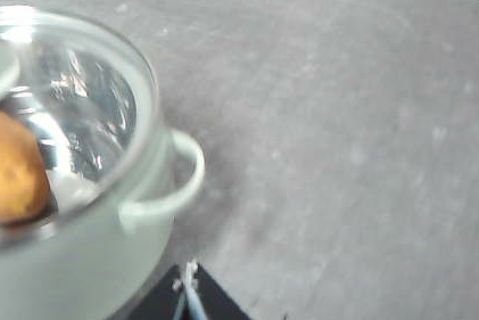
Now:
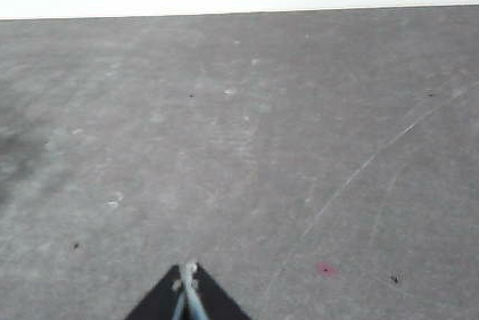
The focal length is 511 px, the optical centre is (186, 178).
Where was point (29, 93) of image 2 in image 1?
[224, 81]
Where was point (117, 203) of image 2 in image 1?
[321, 272]
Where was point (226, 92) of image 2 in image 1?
[435, 133]
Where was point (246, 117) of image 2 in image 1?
[456, 180]
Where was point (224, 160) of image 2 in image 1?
[430, 242]
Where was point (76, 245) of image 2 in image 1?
[285, 317]
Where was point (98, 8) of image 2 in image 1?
out of view
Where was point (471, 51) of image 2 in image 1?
out of view
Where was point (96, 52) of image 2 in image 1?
[290, 28]
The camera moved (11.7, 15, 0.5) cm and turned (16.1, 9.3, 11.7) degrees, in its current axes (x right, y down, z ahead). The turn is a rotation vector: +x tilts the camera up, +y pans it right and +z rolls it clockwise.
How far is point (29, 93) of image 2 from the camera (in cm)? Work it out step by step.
In image 1: (224, 81)
Lens distortion: small
With the camera's turn undone = (224, 81) rotated by (-16.1, -9.3, -11.7) degrees = (135, 228)
Parallax in y = 228 - 93 = 135 px
Pixels from centre = 228 - 178 = 50 px
Depth = (focal length * move down - pixels from centre * move ahead) / parallax = (511 * 15 - 50 * 0.5) / 135 = (7665 - 25) / 135 = 7640 / 135 = 56.6 cm
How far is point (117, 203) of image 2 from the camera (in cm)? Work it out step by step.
In image 1: (321, 272)
Lens distortion: small
With the camera's turn undone = (321, 272) rotated by (-16.1, -9.3, -11.7) degrees = (275, 402)
Parallax in y = 402 - 203 = 199 px
Pixels from centre = 402 - 178 = 224 px
Depth = (focal length * move down - pixels from centre * move ahead) / parallax = (511 * 15 - 224 * 0.5) / 199 = (7665 - 112) / 199 = 7553 / 199 = 38.0 cm
